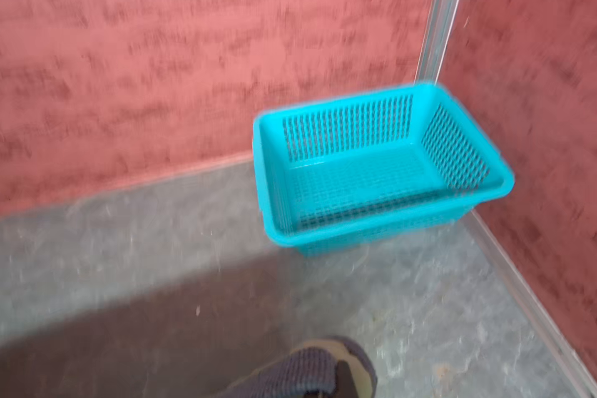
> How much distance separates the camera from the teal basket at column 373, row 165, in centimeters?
55.4 centimeters
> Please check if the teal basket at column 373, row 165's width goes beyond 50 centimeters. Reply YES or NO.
NO
